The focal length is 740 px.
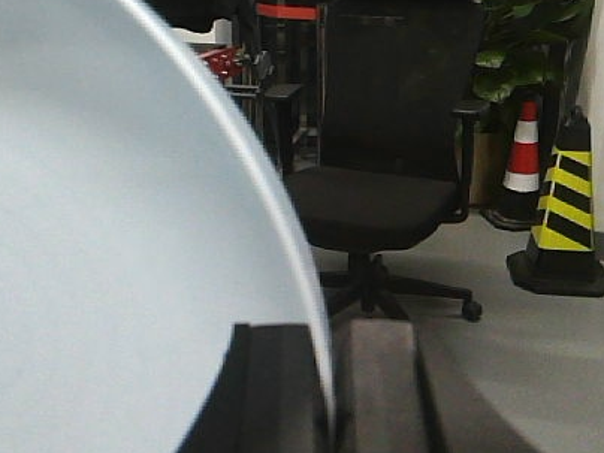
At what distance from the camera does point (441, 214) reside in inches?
75.87

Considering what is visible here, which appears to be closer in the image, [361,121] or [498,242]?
[361,121]

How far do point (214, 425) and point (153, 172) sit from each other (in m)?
0.069

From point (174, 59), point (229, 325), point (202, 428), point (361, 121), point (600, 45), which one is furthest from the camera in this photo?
point (600, 45)

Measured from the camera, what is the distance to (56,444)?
0.552ft

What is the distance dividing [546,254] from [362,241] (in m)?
0.950

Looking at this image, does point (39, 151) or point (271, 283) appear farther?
point (39, 151)

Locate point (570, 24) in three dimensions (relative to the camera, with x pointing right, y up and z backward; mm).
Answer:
(1087, 817, -2936)

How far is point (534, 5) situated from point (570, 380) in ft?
4.926

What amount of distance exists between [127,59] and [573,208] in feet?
8.203

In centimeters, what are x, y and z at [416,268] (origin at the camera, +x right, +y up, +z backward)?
(41.2, -14.8, -265.9)

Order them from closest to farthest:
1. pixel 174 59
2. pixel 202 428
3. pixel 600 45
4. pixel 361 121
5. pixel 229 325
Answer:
pixel 202 428 → pixel 174 59 → pixel 229 325 → pixel 361 121 → pixel 600 45

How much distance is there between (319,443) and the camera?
3.45 inches

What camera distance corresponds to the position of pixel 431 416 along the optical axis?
3.57 inches

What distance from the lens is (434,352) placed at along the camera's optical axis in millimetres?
106

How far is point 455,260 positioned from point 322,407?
2.706 metres

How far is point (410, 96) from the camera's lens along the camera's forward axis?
2.144 metres

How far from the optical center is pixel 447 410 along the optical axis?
0.295 feet

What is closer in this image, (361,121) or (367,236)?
(367,236)

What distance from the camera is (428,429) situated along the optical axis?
91 mm

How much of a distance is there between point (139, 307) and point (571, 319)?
234.9 cm

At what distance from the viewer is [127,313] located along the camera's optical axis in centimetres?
15.5

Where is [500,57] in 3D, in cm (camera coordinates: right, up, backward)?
(75.7, 64.4, -277.6)
